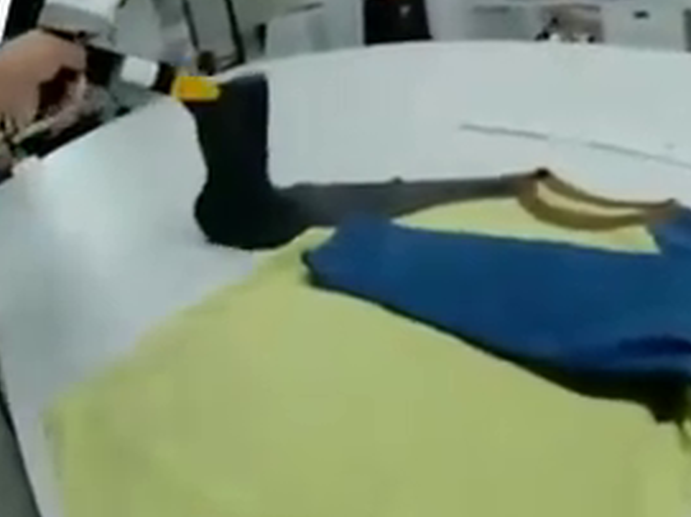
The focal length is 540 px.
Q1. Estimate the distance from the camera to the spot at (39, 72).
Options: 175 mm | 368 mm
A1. 368 mm

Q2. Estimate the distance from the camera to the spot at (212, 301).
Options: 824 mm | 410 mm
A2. 410 mm

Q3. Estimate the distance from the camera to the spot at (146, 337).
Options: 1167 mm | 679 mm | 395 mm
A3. 395 mm

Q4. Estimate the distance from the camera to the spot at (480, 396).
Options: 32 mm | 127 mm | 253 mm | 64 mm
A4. 253 mm

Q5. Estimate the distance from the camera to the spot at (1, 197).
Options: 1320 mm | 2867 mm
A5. 1320 mm

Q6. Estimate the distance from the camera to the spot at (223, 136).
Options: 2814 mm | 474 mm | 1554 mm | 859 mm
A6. 474 mm

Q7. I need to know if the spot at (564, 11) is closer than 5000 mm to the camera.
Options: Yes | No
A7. Yes

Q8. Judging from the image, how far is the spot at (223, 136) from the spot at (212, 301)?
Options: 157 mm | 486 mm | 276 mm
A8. 157 mm

